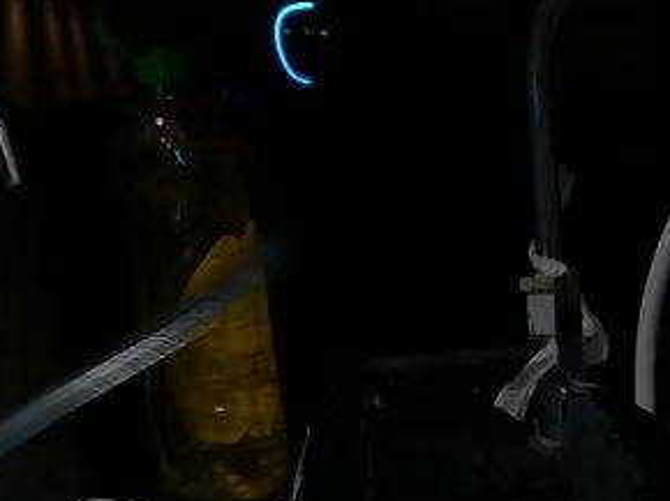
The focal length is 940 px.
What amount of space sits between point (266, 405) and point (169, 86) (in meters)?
0.182

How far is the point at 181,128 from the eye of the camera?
0.500 m

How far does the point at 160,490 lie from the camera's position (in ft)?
1.781

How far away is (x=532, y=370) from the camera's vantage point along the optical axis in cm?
47.6

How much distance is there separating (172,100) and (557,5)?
205mm

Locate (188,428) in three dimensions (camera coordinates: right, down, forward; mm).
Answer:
(-84, 102, 539)

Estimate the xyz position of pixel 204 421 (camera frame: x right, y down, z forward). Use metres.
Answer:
(-0.074, 0.098, 0.536)

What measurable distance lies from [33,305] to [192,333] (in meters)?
0.086

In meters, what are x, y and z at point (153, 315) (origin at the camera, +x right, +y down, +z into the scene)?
(-0.103, 0.036, 0.534)

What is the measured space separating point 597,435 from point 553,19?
0.397 metres

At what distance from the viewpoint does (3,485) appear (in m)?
0.496

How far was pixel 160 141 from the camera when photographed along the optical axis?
1.642 ft

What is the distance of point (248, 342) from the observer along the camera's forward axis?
0.522 meters

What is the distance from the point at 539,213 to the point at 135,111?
223mm

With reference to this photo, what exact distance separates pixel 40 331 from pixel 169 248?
8.2 cm

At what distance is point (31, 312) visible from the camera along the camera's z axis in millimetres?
507

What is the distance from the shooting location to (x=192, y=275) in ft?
1.713

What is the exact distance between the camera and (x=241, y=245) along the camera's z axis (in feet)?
1.684
